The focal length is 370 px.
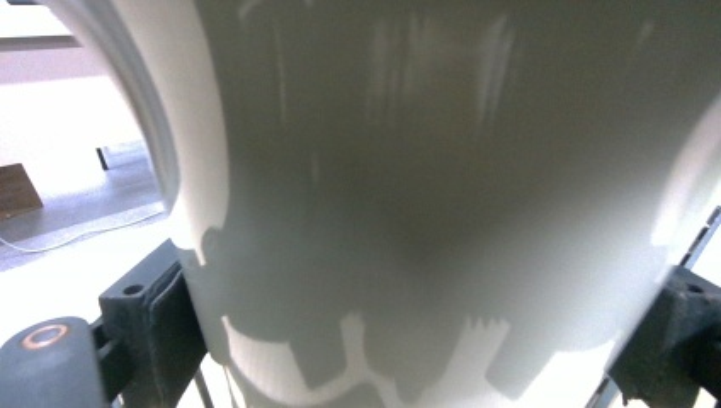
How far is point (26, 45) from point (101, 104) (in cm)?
24.0

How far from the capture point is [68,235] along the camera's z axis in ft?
4.578

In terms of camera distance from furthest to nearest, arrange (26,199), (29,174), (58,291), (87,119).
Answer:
(29,174) > (26,199) > (87,119) > (58,291)

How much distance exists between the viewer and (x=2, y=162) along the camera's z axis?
1167 mm

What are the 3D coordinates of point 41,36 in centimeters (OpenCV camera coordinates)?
(-95.5, -50.3, 109.8)

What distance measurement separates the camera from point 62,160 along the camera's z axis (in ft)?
6.370

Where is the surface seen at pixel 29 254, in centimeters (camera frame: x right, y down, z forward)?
(-117.1, 17.6, 129.5)

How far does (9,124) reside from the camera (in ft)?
3.734

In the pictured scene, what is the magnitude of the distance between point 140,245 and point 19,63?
4.029 feet

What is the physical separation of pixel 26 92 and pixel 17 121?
9.7 centimetres

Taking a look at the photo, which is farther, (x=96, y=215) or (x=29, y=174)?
(x=29, y=174)

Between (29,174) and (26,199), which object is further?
(29,174)

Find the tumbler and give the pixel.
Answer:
[425, 170]

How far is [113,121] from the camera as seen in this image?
1.324 metres

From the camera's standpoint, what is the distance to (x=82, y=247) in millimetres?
307

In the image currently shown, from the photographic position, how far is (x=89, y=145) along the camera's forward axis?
1308 mm

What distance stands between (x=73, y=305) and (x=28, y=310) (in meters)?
0.028

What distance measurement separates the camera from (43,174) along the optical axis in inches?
70.87
